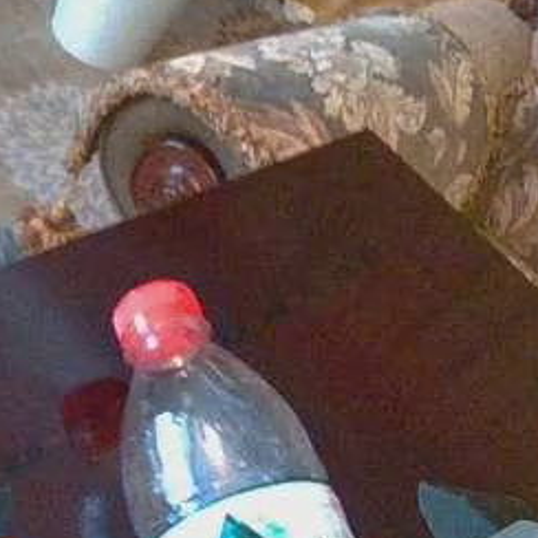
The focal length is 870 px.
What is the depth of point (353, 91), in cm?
106.5
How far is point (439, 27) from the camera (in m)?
1.317
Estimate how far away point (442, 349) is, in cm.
43.4
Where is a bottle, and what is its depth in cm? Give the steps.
Pixel: (230, 497)
Endpoints: (124, 487), (292, 413)
Apparent size = sqrt((292 - 124)^2 + (487 - 413)^2) = 184 px
Real size: about 5.8 cm
Distance = focal length * real size / apparent size = 870 * 5.8 / 184 = 27.4 cm
